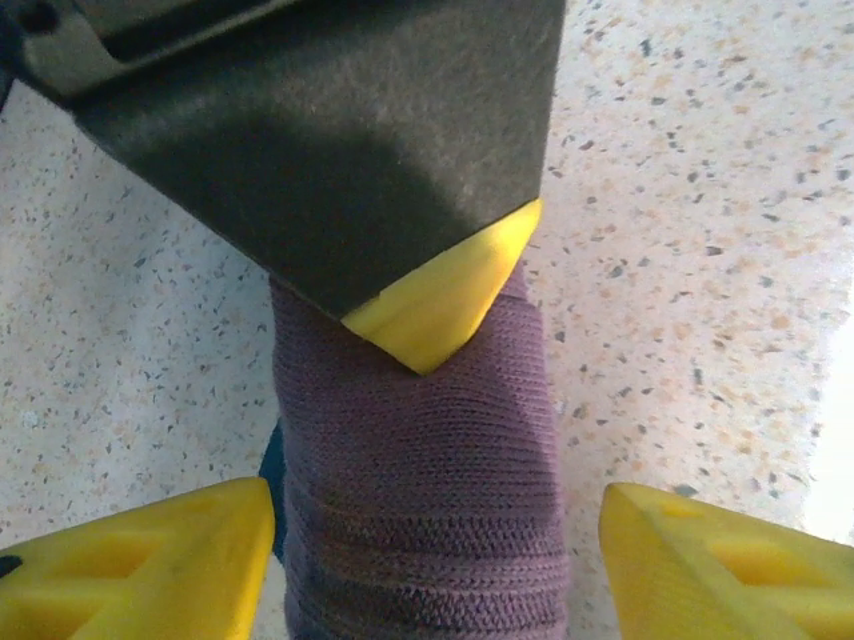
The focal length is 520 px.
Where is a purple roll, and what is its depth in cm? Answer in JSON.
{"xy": [414, 494], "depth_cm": 8.9}
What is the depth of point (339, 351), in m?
0.095
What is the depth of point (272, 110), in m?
0.054
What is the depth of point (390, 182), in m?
0.065
